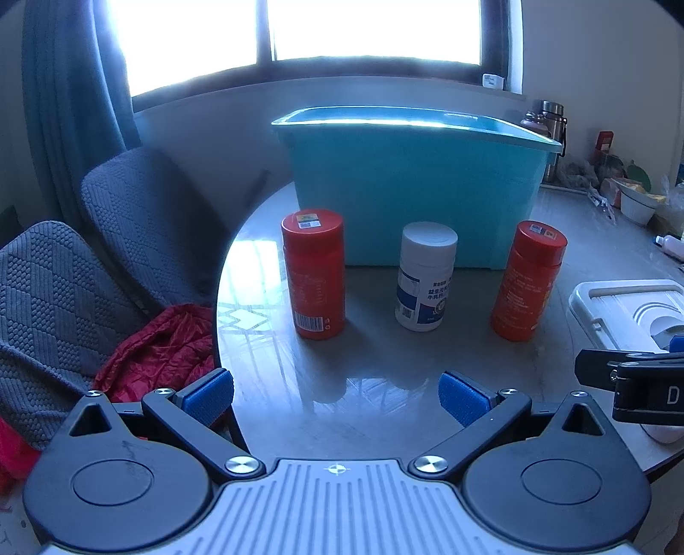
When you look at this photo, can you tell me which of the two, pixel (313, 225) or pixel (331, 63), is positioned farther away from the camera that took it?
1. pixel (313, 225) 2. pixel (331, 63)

2.

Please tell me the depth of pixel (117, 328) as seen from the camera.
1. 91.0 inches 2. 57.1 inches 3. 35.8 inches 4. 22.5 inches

4.

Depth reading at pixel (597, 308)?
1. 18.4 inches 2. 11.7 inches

2.

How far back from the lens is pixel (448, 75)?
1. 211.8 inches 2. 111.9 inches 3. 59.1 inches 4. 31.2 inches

4.

